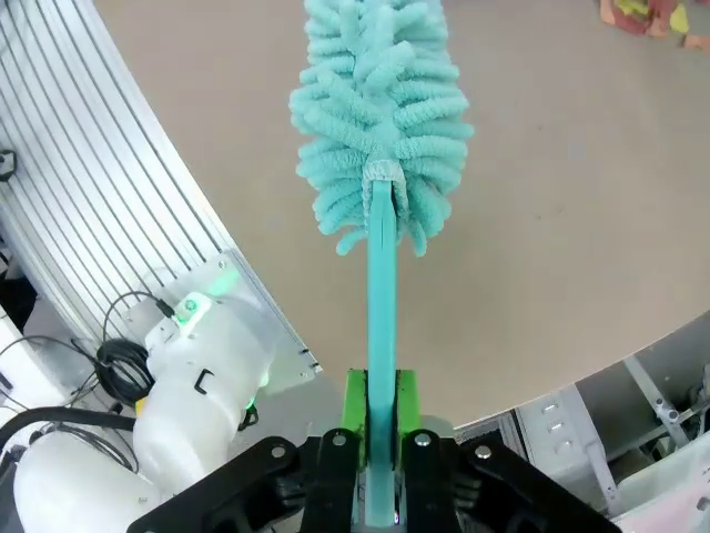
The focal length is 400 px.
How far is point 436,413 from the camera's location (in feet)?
1.436

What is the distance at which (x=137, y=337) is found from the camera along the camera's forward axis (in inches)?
24.81

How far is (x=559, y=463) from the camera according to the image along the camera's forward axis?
111.4cm

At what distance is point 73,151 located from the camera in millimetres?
480

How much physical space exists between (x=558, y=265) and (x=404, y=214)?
266mm

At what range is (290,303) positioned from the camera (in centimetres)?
39.6

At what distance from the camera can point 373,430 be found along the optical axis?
0.122 meters

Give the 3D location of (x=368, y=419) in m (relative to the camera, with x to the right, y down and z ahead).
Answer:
(0.008, 0.045, 0.123)

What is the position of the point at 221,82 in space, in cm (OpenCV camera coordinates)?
(-10.4, -16.6, 30.7)

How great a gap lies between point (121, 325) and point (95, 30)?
477 mm

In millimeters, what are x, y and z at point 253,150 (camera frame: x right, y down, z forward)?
(-78, -109, 331)

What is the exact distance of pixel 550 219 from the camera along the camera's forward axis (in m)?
0.316

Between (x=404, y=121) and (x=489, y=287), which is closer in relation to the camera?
(x=404, y=121)

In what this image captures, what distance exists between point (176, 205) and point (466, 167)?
375mm

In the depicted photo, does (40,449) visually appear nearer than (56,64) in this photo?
Yes

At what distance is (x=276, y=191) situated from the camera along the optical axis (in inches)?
13.61

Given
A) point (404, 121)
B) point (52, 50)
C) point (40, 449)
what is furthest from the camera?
point (52, 50)

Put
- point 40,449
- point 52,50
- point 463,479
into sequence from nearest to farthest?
point 463,479 < point 40,449 < point 52,50

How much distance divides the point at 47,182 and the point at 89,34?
0.245 metres

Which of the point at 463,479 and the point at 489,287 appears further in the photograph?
the point at 489,287

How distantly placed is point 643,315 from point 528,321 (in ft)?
0.447

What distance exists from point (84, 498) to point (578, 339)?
0.484 m

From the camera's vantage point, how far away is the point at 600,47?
9.47 inches
